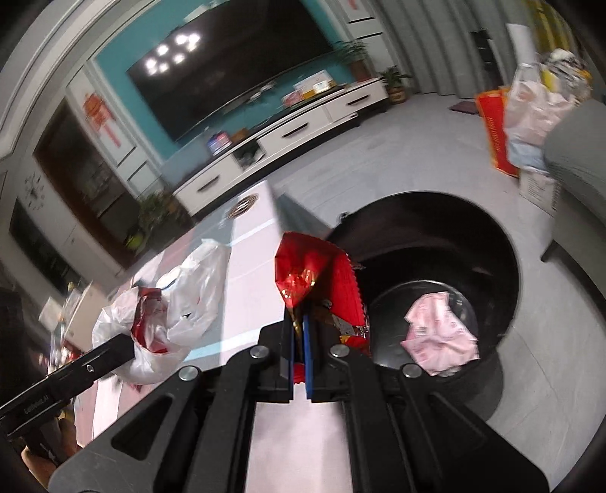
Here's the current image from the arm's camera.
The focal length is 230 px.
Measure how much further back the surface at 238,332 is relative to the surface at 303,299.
154 mm
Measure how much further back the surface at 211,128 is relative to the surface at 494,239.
1527 mm
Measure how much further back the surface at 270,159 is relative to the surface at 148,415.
1767 mm
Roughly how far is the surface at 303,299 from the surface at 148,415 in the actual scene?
79 mm
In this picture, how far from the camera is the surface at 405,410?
54 mm
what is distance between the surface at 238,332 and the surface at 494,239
304 mm
